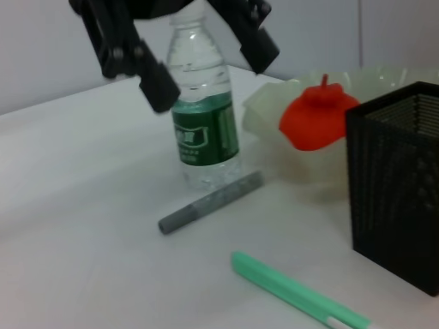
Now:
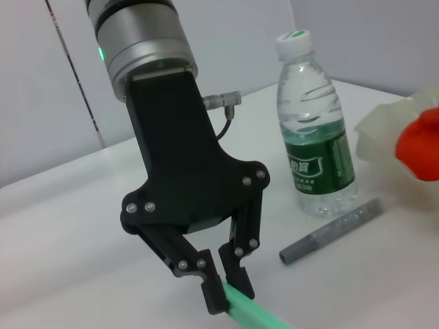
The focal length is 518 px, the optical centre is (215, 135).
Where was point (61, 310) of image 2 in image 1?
out of view
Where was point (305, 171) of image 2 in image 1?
[191, 141]
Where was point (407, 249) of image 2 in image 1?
[283, 218]
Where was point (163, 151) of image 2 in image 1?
moved
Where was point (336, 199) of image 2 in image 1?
[220, 171]
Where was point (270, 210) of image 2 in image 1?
[154, 182]
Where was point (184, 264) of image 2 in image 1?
moved
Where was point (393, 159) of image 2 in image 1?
[276, 131]
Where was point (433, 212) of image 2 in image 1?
[309, 184]
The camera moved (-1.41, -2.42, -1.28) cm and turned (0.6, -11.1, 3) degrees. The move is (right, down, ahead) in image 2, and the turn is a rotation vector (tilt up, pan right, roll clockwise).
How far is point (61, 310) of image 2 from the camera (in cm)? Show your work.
Same point in image 1: out of view, so can't triangulate
Depth ≈ 47.9 cm
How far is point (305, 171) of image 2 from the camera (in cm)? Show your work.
Same point in image 1: (191, 141)
Lens distortion: small
Without the rotation = (191, 141) rotated by (-0.6, 11.1, -3) degrees = (292, 145)
Shift in y = 145 - 171 = -26 px
Pixels from centre = 145 - 135 = 10 px
Depth = (focal length × move down - pixels from centre × move ahead) / shift = (518 × (-2.42) - 10 × (-1.28)) / (-26) = (-1253.56 - (-12.8)) / (-26) = -1240.76 / (-26) = 47.7 cm
